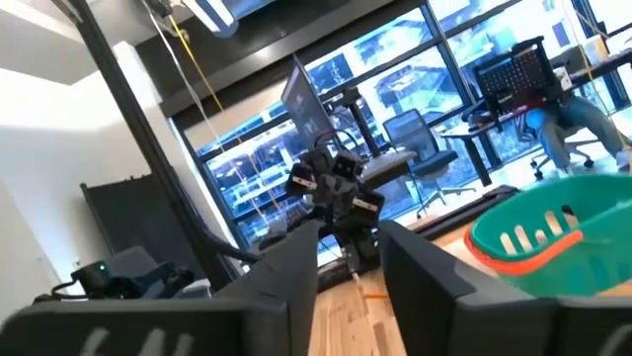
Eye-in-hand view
lens-to-surface at (211, 137) distance - 12.9 ft.
depth of the surface at (319, 313) - 2.2 ft.
viewer distance to the surface at (370, 66) - 12.9 ft.
the surface at (55, 283) distance from viewpoint - 7.9 ft.
range to the surface at (207, 160) - 13.0 ft.
the surface at (234, 209) depth (from camera) - 13.2 ft.
viewer distance to the surface at (154, 64) - 12.6 ft.
